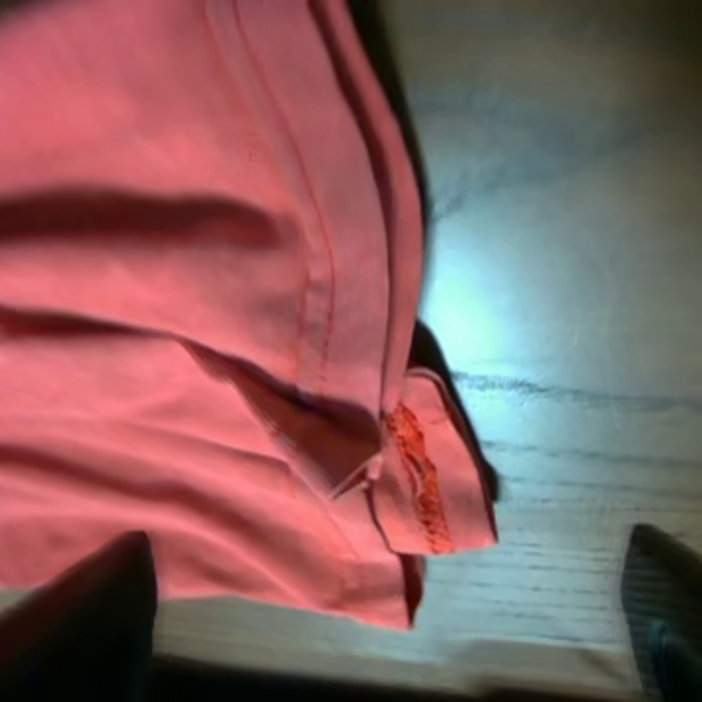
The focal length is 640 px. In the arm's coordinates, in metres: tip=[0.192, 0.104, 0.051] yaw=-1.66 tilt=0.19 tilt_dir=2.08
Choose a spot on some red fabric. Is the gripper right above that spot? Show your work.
Red fabric: at (92, 207)
Spot straight below the gripper: (426, 362)
Gap right in the picture ≈ -0.072 m
Gap up in the picture ≈ 0.035 m
Picture right, in the arm's axes = (cos(yaw), sin(yaw)) = (cos(-1.66), sin(-1.66)) = (-0.089, -0.996)
Picture up, in the arm's axes = (-sin(yaw), cos(yaw)) = (0.996, -0.089)
Move = gap right × picture right + gap up × picture up = -0.072 × (-0.089, -0.996) + 0.035 × (0.996, -0.089) = (0.041, 0.069) m
Goal = tip + move = (0.192, 0.104) + (0.041, 0.069) = (0.233, 0.173) m
Distance to move = √(0.041² + 0.069²) = 0.080 m
Lined up (within 0.02 m)? 0.080 ≥ 0.02, so no
